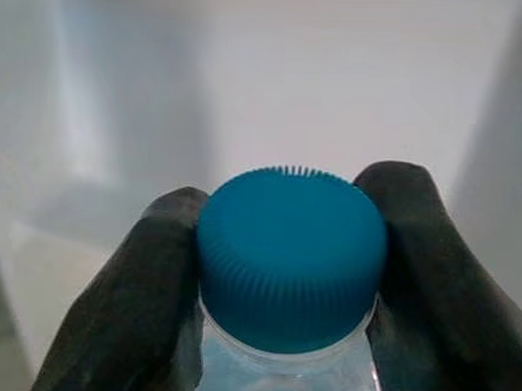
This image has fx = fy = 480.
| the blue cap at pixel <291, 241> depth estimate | 7.2 centimeters. |
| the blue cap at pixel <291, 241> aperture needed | 2.7 centimeters. |
